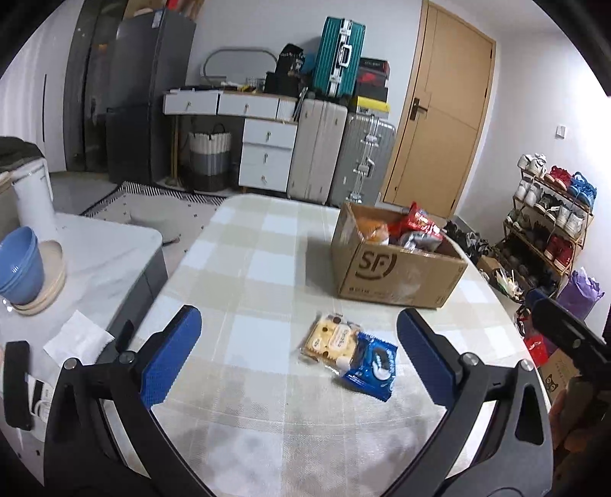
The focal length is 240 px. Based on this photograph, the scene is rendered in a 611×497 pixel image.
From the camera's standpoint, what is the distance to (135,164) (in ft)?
5.236

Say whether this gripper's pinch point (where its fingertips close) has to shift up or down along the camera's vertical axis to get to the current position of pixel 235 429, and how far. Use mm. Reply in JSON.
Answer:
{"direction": "down", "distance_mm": 173}

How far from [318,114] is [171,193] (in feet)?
4.449

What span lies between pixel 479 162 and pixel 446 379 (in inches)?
128.23

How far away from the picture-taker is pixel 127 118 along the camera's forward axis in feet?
4.474

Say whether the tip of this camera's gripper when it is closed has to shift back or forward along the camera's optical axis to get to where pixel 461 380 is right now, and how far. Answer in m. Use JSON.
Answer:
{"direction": "back", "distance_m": 0.071}

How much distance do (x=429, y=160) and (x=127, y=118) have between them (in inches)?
121.43

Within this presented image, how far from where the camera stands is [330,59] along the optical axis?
4.258 feet

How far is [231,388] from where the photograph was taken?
0.770 ft

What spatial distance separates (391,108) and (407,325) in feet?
8.083

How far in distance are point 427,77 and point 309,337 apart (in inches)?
104.94

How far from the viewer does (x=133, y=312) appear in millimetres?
431

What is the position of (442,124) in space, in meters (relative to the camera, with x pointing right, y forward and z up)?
(1.562, 2.011, 1.310)

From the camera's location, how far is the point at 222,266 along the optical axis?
16.55 inches

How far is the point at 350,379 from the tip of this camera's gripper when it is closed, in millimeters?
203

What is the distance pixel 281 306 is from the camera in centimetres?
36.7

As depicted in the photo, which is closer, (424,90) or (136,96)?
(136,96)

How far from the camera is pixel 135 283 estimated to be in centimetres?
44.1

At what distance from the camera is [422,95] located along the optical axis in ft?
6.088

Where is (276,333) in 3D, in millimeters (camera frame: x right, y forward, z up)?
(-36, 322, -132)

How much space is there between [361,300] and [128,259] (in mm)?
569

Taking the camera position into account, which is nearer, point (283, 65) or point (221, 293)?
point (221, 293)

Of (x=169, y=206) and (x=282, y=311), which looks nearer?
(x=282, y=311)

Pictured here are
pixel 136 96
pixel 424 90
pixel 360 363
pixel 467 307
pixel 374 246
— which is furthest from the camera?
pixel 424 90

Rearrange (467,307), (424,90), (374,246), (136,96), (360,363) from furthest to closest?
(424,90) > (136,96) > (467,307) > (374,246) > (360,363)

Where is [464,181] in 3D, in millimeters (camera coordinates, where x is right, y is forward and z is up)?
(2077, 2386, 780)

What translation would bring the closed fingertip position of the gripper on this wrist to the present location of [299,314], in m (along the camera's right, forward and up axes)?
(-0.002, 0.230, -0.079)
